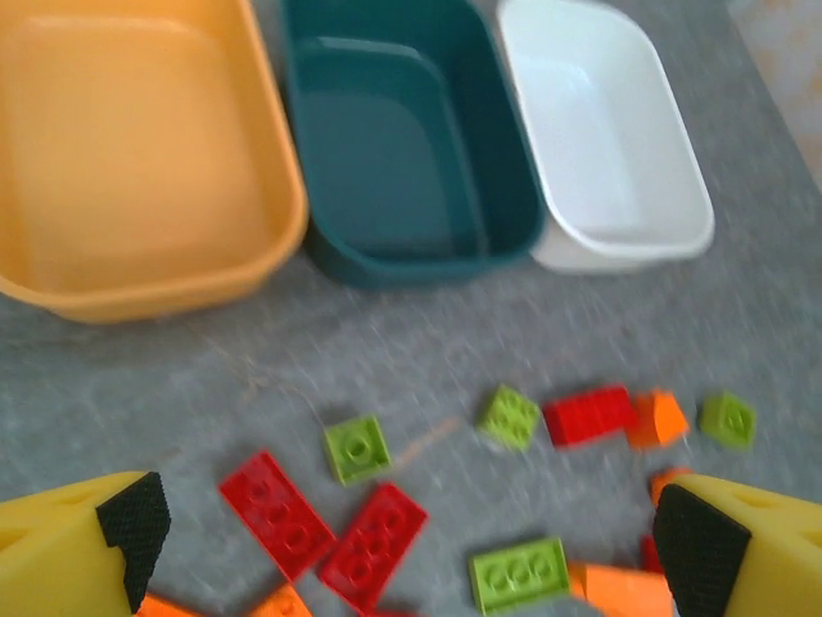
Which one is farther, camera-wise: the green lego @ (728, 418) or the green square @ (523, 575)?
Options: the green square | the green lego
the green lego
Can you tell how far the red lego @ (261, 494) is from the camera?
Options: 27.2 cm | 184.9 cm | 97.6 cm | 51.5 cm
27.2 cm
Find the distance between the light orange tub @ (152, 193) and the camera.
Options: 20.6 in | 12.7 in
12.7 in
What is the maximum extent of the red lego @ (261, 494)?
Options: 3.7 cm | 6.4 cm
6.4 cm
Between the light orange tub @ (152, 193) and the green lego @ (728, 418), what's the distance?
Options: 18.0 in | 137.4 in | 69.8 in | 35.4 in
18.0 in
